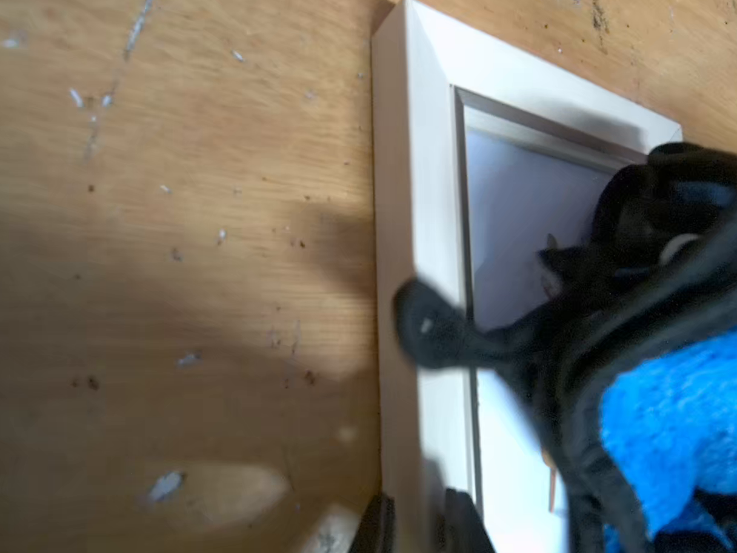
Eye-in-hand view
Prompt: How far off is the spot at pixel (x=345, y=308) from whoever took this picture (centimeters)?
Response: Close to 11.0 centimeters.

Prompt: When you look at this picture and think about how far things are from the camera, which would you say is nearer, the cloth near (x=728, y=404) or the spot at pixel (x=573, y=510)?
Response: Closer: the cloth near (x=728, y=404)

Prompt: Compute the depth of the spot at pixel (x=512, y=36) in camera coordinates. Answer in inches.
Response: The camera is 5.9 inches from the spot at pixel (x=512, y=36).

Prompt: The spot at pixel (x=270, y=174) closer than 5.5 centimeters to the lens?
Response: No.

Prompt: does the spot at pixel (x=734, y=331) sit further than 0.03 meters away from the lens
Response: Yes.

